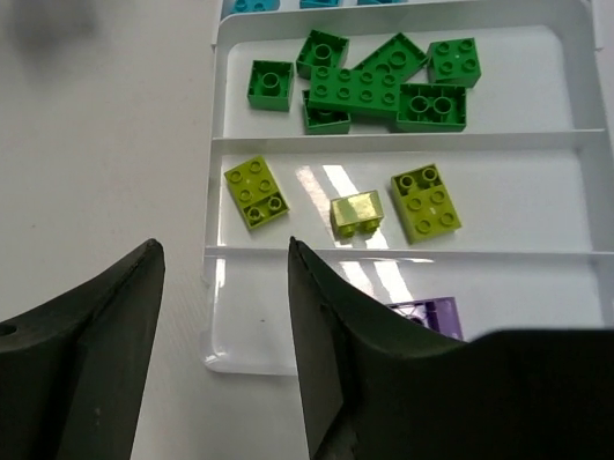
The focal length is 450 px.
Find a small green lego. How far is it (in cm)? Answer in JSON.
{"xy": [325, 50], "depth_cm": 35.0}
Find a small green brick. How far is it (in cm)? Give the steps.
Location: (271, 81)
Endpoints: (267, 109), (272, 61)
Size in the image = √((272 − 267)² + (109 − 61)²) = 48 px
True size ≈ 3.7 cm
Depth = focal length × true size / size in the image = 450 × 3.7 / 48 = 34.7 cm
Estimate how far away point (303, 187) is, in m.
0.344
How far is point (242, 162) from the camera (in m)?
0.352
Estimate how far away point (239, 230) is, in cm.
34.3
